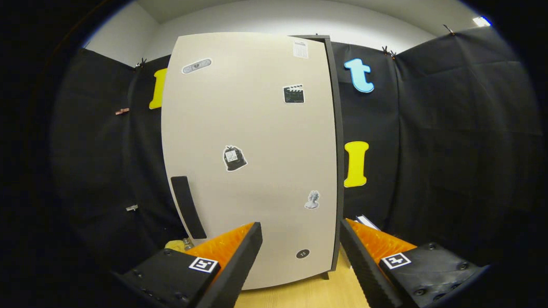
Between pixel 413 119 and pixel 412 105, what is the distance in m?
0.120

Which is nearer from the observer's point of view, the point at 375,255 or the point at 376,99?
the point at 375,255

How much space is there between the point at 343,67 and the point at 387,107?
46.0cm

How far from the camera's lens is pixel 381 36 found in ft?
2.951

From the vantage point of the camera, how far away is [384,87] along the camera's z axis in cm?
96.6

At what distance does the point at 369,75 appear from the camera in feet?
3.152

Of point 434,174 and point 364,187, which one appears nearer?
point 434,174

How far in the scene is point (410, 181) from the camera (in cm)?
91.1

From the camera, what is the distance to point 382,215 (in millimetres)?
1078

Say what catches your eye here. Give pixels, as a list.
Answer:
- shoe cabinet (250, 160)
- pale wooden floor (300, 303)

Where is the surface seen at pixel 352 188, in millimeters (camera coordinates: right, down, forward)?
(528, 277, 1058)

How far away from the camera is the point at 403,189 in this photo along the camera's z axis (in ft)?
3.191

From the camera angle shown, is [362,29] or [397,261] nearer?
[397,261]

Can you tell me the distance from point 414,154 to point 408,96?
498 millimetres

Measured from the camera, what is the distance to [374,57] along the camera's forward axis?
3.077ft

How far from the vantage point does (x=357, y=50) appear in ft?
3.085

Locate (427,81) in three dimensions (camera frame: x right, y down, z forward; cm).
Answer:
(99.3, -56.6, 68.2)

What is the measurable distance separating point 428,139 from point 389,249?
3.808 feet
